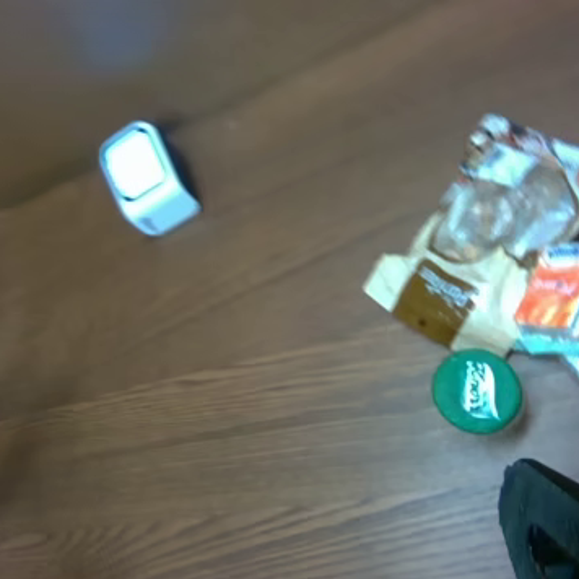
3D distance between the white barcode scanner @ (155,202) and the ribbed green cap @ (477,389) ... 44.4cm.
